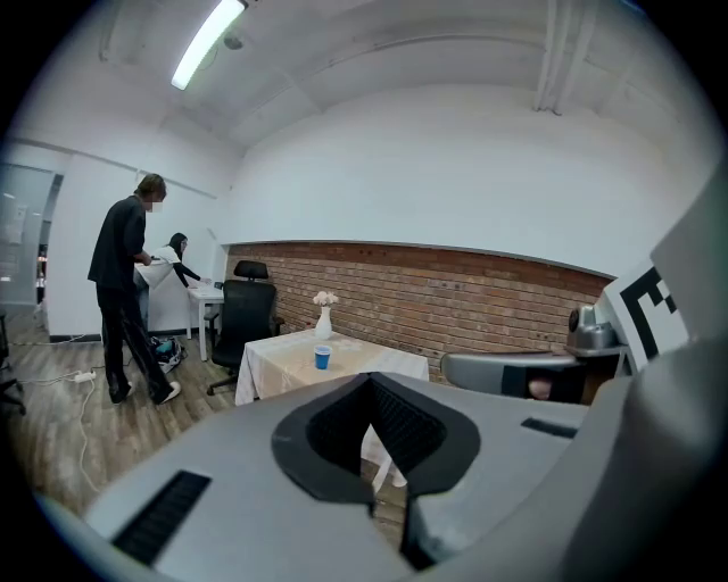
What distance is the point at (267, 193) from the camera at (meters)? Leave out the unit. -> 1.674
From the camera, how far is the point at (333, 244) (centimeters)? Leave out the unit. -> 144.3
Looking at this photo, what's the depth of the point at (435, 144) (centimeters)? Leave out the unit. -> 98.9
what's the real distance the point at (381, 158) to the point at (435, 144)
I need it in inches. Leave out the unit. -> 16.5
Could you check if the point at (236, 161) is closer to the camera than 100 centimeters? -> no
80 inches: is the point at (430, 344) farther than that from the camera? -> no
